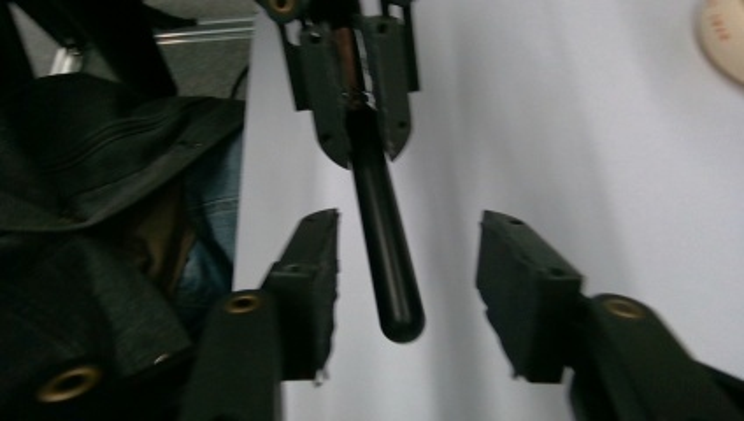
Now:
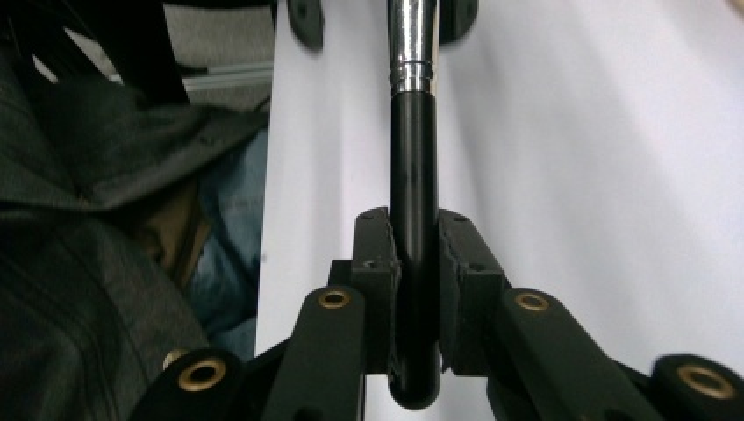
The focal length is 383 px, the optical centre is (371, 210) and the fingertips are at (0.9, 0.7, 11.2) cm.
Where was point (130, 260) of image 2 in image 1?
[117, 273]
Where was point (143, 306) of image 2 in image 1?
[131, 313]
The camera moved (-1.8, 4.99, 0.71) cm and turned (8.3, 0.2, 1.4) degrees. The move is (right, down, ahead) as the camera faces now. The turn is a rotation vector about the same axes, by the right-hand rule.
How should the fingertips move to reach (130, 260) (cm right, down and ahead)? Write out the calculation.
Match in image 1: (117, 273)
Lens distortion: small
Without the rotation = (117, 273) rotated by (-8.3, -0.2, -1.4) degrees = (108, 339)
Shift in y = 339 - 260 = 79 px
Pixels from centre = 339 - 210 = 129 px
Depth = (focal length * move down - pixels from centre * move ahead) / shift = (383 * 4.99 - 129 * 0.71) / 79 = (1911.17 - 91.59) / 79 = 1819.58 / 79 = 23.0 cm
Right of the camera ~ -14.6 cm
Down from the camera ~ 3.1 cm
From the fingertips = (right, down, depth) - fingertips = (-14.6, 3.1, 23.0) - (0.9, 0.7, 11.2) = (-15.5, 2.4, 11.8) cm
Between the fingers? no
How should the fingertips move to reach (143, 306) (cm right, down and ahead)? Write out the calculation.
Match in image 1: (131, 313)
Lens distortion: small
Without the rotation = (131, 313) rotated by (-8.3, -0.2, -1.4) degrees = (120, 382)
Shift in y = 382 - 306 = 76 px
Pixels from centre = 382 - 210 = 172 px
Depth = (focal length * move down - pixels from centre * move ahead) / shift = (383 * 4.99 - 172 * 0.71) / 76 = (1911.17 - 122.12) / 76 = 1789.05 / 76 = 23.5 cm
Right of the camera ~ -14.1 cm
Down from the camera ~ 6.0 cm
From the fingertips = (right, down, depth) - fingertips = (-14.1, 6.0, 23.5) - (0.9, 0.7, 11.2) = (-15.0, 5.3, 12.3) cm
Between the fingers? no
